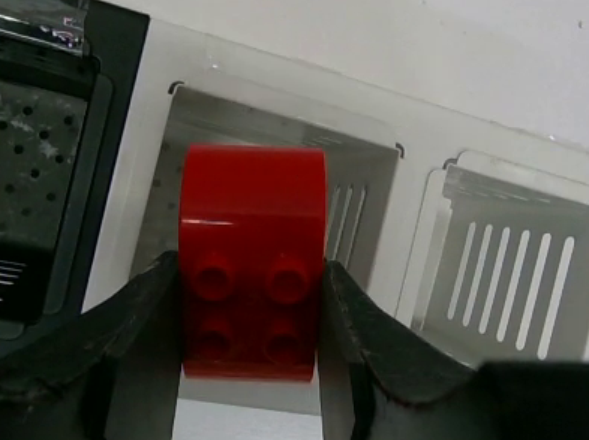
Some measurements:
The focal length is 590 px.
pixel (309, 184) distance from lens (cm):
13.1
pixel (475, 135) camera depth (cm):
19.7
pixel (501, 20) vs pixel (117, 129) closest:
pixel (117, 129)
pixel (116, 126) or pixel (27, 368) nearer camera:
pixel (27, 368)
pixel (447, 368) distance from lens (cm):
8.0
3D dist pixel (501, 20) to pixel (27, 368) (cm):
33.9
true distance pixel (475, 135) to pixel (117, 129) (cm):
11.5
